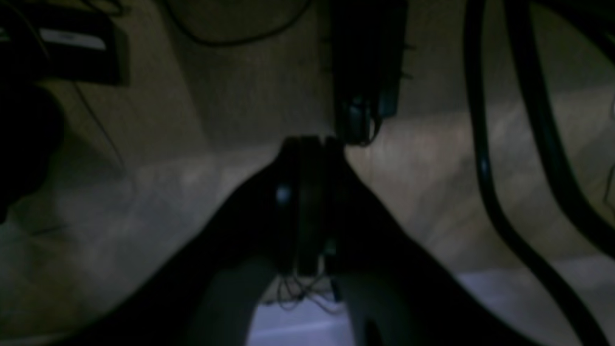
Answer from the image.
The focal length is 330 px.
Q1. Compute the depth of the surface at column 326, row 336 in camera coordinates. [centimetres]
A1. around 115.7 centimetres

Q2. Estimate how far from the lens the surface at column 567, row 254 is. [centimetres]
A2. around 115.2 centimetres

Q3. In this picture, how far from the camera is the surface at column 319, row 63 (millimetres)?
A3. around 607 millimetres

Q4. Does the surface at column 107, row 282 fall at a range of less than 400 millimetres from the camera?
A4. no

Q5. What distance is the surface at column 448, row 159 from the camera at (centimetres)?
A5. around 78.6 centimetres

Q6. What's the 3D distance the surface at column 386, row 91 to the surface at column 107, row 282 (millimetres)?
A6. around 1002 millimetres

